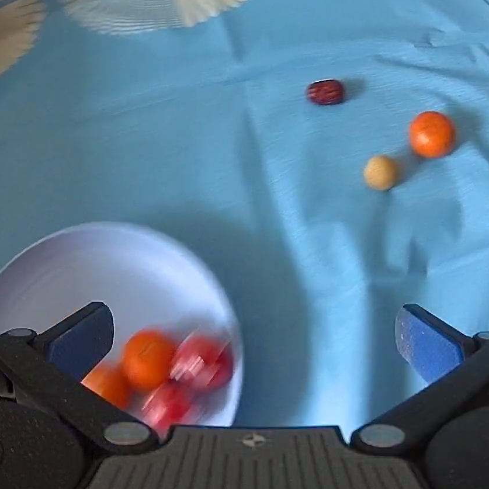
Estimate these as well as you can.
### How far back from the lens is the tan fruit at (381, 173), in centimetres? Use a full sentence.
The estimated depth of the tan fruit at (381, 173) from the camera is 30.3 centimetres.

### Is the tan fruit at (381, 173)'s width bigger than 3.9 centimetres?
no

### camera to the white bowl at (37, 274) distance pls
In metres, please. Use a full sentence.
Seen from the camera, the white bowl at (37, 274) lies at a depth of 0.278 metres.

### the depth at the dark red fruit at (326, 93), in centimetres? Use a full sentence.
Along the camera's viewing axis, the dark red fruit at (326, 93) is 35.3 centimetres out.

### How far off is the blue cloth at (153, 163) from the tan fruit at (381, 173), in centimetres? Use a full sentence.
The blue cloth at (153, 163) lies at a distance from the tan fruit at (381, 173) of about 17.8 centimetres.

